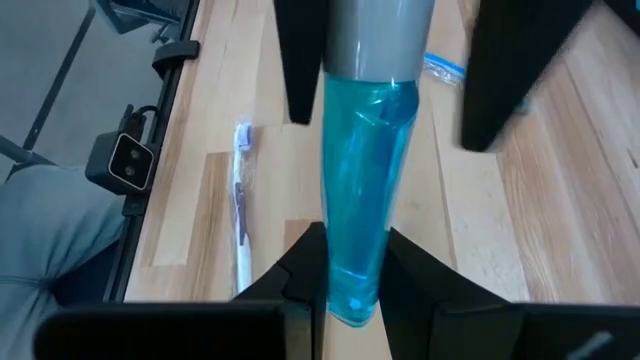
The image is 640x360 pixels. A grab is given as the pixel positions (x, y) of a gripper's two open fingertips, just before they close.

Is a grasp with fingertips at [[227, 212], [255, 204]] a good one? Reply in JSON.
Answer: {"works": true}

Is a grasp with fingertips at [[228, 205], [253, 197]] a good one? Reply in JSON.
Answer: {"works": true}

